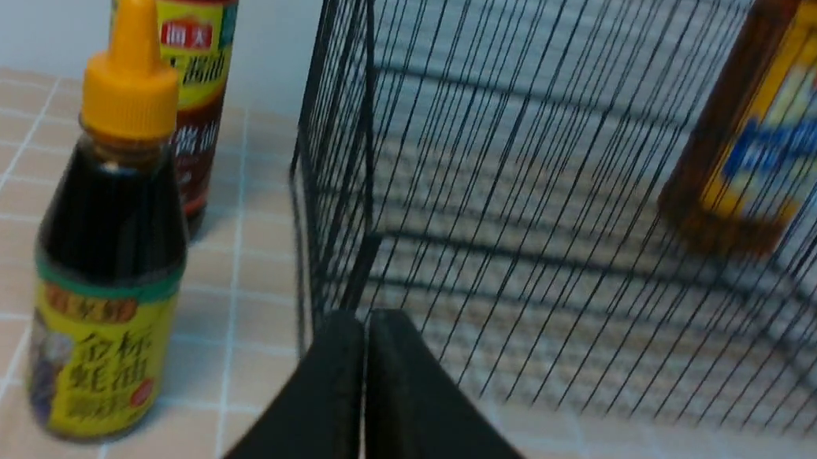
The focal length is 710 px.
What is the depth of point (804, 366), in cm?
49.1
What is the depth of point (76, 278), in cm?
24.8
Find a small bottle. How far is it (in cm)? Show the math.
Location: (111, 239)
Edge pixels: (51, 202), (183, 228)
Size in pixels = sqrt((183 - 51)^2 + (228 - 202)^2) = 135 px
Real size: about 4.6 cm
Distance = focal length * real size / size in pixels = 710 * 4.6 / 135 = 24.2 cm
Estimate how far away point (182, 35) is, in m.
0.34
